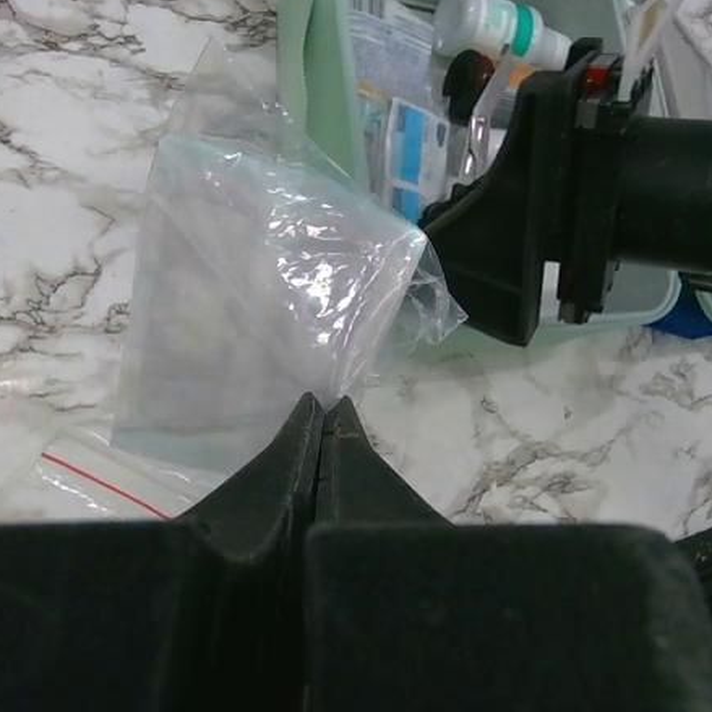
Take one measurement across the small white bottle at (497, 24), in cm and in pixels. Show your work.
Real size ≈ 7.6 cm
Opposite edges: (433, 19), (552, 30)
Apparent size = sqrt((552 - 433)^2 + (30 - 19)^2) = 120 px
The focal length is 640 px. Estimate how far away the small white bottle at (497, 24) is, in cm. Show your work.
Depth = focal length * real size / apparent size = 640 * 7.6 / 120 = 40.5 cm
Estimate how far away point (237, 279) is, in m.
0.151
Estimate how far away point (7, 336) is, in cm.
29.6
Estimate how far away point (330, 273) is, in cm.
14.8
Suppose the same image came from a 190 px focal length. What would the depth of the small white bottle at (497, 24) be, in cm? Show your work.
Depth = focal length * real size / apparent size = 190 * 7.6 / 120 = 12.0 cm
